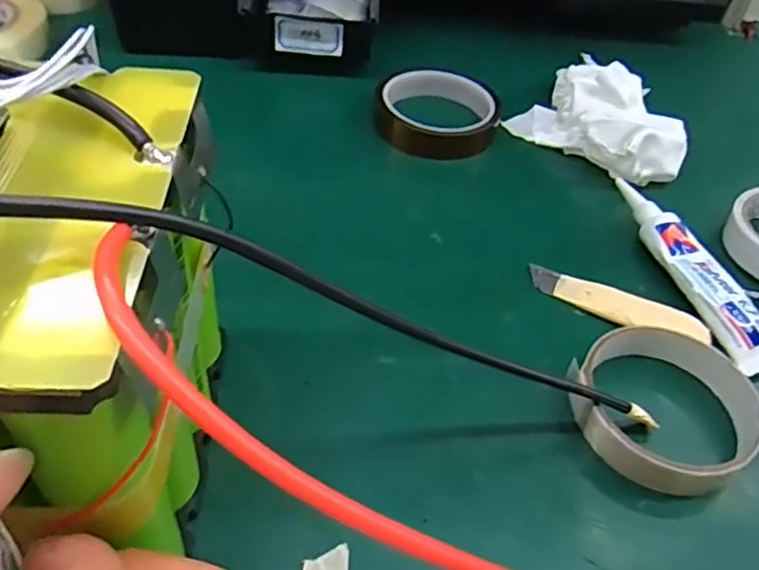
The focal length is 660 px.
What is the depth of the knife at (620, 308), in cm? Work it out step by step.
Opposite edges: (531, 277), (711, 338)
Real size across the line of sight ≈ 10.5 cm
Apparent size = √((711 − 531)² + (338 − 277)²) = 190 px
Depth = focal length × real size ÷ apparent size = 660 × 10.5 ÷ 190 = 36.5 cm
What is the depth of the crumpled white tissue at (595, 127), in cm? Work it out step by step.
Opposite edges: (520, 114), (676, 178)
Real size across the line of sight ≈ 11.9 cm
Apparent size = √((676 − 520)² + (178 − 114)²) = 169 px
Depth = focal length × real size ÷ apparent size = 660 × 11.9 ÷ 169 = 46.5 cm
